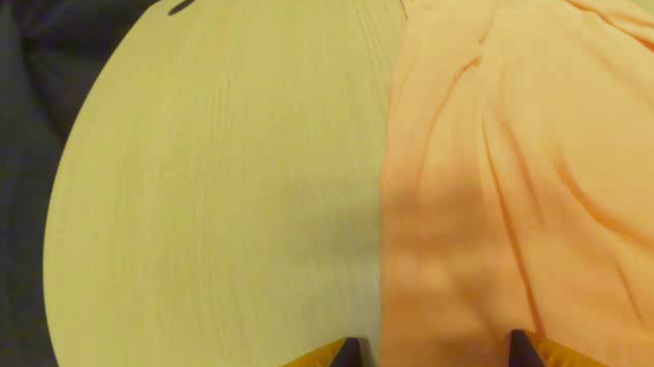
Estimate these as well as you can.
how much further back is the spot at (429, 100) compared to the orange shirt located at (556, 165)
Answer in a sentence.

It's 47mm deeper.

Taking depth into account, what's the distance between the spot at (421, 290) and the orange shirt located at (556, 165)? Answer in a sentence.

The distance is about 103mm.

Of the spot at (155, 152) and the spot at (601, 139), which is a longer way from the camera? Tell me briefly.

Probably the spot at (155, 152).

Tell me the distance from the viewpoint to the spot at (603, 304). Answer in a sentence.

It's roughly 105mm from the lens.

